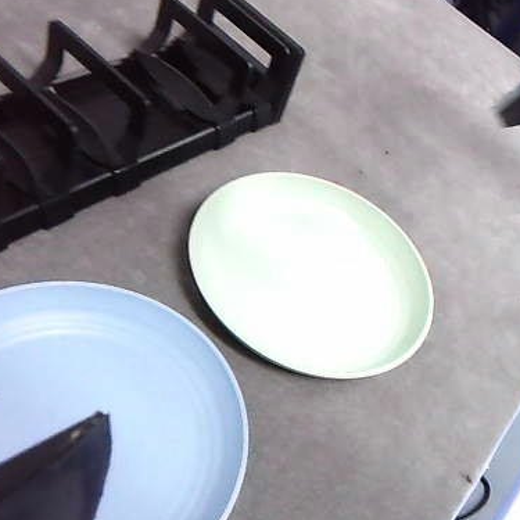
Question: How far into the scene is the green plate, counting from the camera? Report lengths in centimeters. Tell me briefly.
Answer: Roughly 50.9 cm from the viewpoint.

Question: Let's figure out how wide the green plate is. Report lengths in centimeters. Tell me briefly.
Answer: Maybe 20.2 cm.

